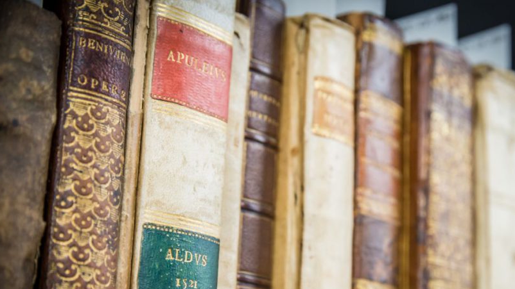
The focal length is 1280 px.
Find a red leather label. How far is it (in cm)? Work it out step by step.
Location: (191, 69)
Opposite edges: (158, 16), (226, 120)
Size in the image = √((226 − 158)² + (120 − 16)²) = 124 px
Real size ≈ 4.6 cm
Depth = focal length × real size / size in the image = 1280 × 4.6 / 124 = 47.5 cm
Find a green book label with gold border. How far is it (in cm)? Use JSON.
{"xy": [178, 272], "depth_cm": 45.8}
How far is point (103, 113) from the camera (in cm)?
45.1
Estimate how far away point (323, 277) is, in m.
0.511
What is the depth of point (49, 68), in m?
0.446
